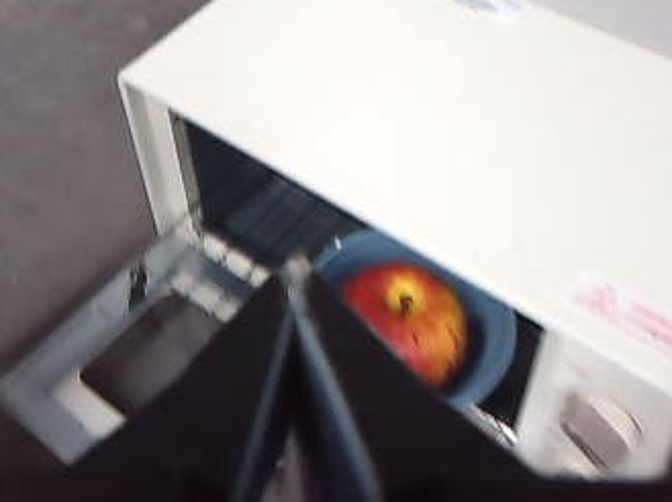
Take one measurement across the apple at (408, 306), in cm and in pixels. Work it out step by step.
Real size ~ 6.8 cm
Edges: (371, 268), (461, 360)
Apparent size = sqrt((461 - 371)**2 + (360 - 268)**2) = 129 px
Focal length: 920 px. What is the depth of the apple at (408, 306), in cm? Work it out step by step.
Depth = focal length * real size / apparent size = 920 * 6.8 / 129 = 48.5 cm
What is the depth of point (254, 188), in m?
0.62
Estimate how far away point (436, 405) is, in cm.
9.1
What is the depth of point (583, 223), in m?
0.46
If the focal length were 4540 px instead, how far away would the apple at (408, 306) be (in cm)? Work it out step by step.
Depth = focal length * real size / apparent size = 4540 * 6.8 / 129 = 239.3 cm
